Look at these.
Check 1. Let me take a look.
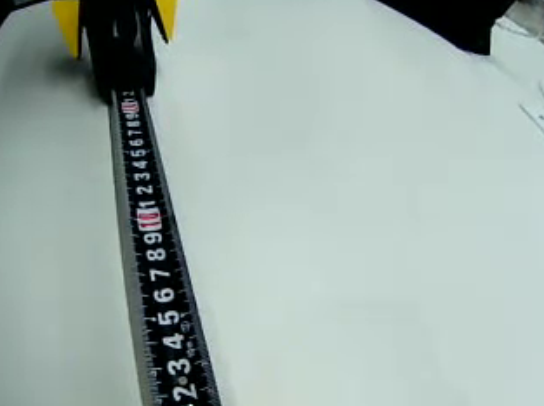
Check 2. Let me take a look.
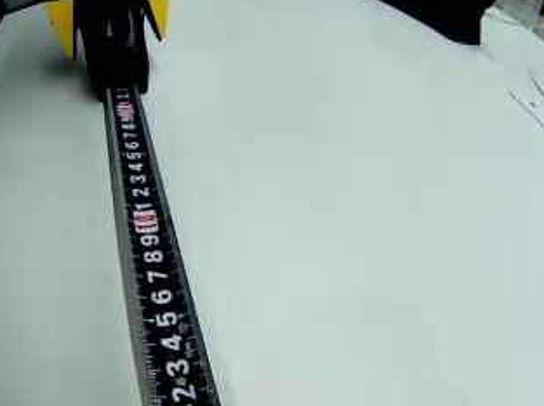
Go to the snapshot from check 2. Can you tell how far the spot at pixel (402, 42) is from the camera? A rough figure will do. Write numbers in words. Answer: Thirty-nine centimetres
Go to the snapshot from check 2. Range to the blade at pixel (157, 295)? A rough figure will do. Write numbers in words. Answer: Fourteen centimetres
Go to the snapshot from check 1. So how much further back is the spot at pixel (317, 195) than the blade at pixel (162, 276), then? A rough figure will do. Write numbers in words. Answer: Six centimetres
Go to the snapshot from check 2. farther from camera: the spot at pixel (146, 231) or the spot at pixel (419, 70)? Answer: The spot at pixel (419, 70)
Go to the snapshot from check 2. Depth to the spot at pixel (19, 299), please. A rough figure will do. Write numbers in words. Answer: Thirteen centimetres
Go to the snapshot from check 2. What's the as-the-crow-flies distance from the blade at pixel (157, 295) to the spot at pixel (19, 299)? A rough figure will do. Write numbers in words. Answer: Seven centimetres
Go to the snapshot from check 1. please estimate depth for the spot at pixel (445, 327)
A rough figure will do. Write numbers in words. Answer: Sixteen centimetres
